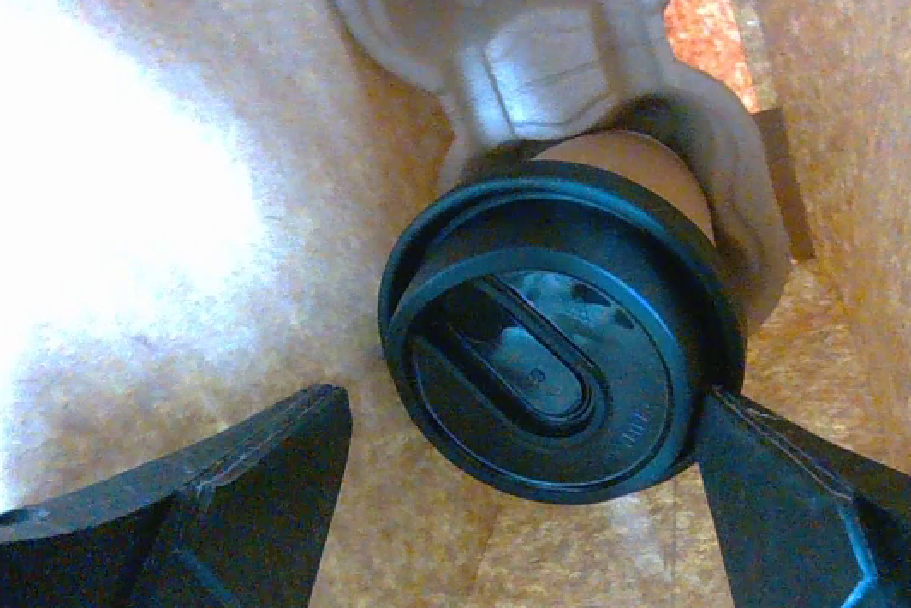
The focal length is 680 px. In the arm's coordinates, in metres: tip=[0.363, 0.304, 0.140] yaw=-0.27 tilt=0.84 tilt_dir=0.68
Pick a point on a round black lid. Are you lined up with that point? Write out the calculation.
Round black lid: pixel (557, 315)
Spot straight below the gripper: (508, 377)
Offset right in the picture ≈ 0.002 m
Offset up in the picture ≈ 0.017 m
Picture right, in the arm's axes = (cos(yaw), sin(yaw)) = (cos(-0.27), sin(-0.27)) = (0.964, -0.267)
Picture up, in the arm's axes = (-sin(yaw), cos(yaw)) = (0.267, 0.964)
Move = offset right × picture right + offset up × picture up = 0.002 × (0.964, -0.267) + 0.017 × (0.267, 0.964) = (0.006, 0.016) m
Goal = tip + move = (0.363, 0.304) + (0.006, 0.016) = (0.369, 0.320) m
Length of the move = √(0.006² + 0.016²) = 0.017 m
Lined up (within 0.02 m)? 0.017 < 0.02, so yes
